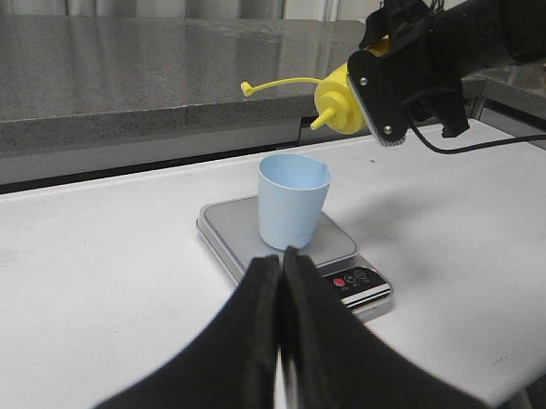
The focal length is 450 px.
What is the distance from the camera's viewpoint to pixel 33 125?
1.773 feet

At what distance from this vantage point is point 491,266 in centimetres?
55.1

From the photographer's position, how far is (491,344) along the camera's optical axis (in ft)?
1.455

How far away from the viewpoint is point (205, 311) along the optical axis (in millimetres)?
440

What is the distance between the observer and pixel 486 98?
3.283ft

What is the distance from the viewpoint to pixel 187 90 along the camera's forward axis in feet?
2.235

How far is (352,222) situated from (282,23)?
0.871m

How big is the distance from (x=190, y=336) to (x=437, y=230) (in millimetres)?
360

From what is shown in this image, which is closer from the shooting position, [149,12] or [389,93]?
[389,93]

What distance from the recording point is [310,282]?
0.352ft

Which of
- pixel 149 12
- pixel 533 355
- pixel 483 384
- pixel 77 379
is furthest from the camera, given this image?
pixel 149 12

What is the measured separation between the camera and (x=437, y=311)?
474 millimetres

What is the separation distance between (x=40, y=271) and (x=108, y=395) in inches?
6.59

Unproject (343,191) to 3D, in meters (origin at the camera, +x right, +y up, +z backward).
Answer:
(0.104, 0.019, -0.669)

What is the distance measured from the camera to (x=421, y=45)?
0.344 m

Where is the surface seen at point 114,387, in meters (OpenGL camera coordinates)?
(-0.122, -0.141, -0.366)

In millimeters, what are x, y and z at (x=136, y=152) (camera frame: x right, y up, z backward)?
(-190, 72, -638)

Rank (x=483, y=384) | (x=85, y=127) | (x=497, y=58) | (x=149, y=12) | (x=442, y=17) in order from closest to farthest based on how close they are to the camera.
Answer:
1. (x=497, y=58)
2. (x=442, y=17)
3. (x=483, y=384)
4. (x=85, y=127)
5. (x=149, y=12)

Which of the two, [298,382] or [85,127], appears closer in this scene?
[298,382]

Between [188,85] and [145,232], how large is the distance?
0.280m

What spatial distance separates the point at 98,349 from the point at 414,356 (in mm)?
276

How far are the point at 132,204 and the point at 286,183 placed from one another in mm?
215
